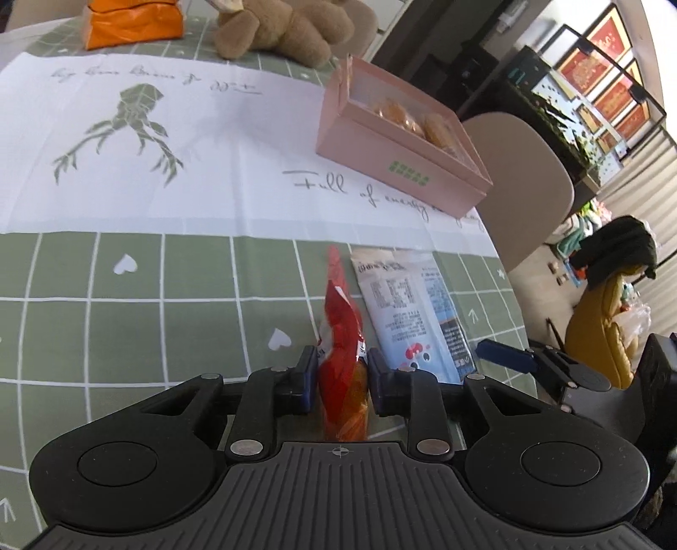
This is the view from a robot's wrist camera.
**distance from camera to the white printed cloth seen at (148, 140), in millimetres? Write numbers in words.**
Two hundred fifteen millimetres.

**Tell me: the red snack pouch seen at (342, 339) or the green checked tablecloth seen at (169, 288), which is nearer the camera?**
The red snack pouch.

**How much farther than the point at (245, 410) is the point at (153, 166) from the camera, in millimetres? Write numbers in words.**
One hundred thirty millimetres.

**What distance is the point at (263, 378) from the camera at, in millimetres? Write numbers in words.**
Ninety-five millimetres.

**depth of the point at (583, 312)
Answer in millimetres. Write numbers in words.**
One thousand three hundred seventy millimetres.

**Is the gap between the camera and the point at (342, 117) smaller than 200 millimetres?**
No.

